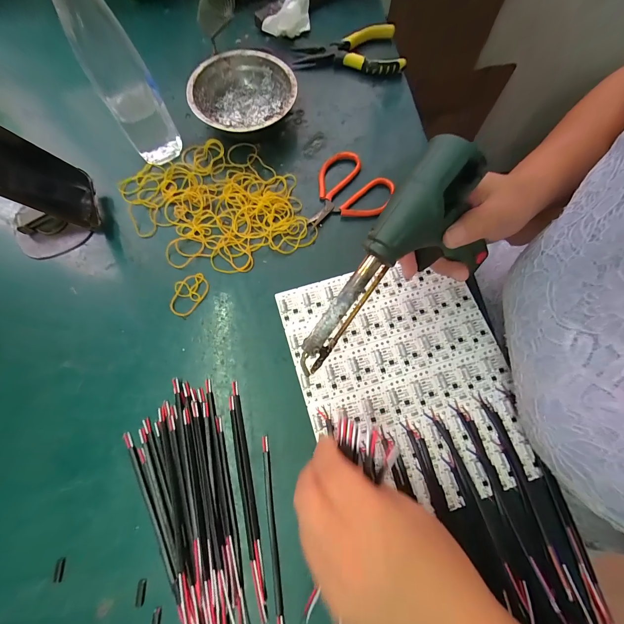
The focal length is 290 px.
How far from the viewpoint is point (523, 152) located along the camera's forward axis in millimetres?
948

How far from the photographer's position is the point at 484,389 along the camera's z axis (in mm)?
282

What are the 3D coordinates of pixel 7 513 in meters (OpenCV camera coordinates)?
(-0.261, 0.173, 0.247)

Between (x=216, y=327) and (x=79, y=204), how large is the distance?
0.27m

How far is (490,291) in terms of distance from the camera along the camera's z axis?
13.40 inches

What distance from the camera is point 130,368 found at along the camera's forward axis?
284mm

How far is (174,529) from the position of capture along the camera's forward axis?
24.3cm

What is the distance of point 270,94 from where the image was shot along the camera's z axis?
37.3 cm

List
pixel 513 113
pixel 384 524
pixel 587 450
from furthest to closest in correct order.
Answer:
pixel 513 113 > pixel 587 450 > pixel 384 524

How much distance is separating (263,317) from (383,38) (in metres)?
0.42

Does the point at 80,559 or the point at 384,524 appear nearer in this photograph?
the point at 384,524

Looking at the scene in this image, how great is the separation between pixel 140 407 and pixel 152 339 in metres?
0.07

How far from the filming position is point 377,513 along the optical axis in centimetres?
15.3

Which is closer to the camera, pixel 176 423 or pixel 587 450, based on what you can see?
pixel 587 450

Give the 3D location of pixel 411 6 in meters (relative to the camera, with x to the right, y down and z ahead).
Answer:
(0.180, -0.555, 0.524)

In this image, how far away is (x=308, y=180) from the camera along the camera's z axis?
35.2 cm

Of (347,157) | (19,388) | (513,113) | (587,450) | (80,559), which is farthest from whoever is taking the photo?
(513,113)

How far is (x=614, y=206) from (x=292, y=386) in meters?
0.27

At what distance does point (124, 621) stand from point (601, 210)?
0.46 meters

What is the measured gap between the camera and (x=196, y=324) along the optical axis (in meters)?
0.30

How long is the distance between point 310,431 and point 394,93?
423mm

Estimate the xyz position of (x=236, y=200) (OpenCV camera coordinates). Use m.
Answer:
(-0.088, -0.130, 0.334)

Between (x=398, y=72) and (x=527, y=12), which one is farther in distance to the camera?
(x=527, y=12)
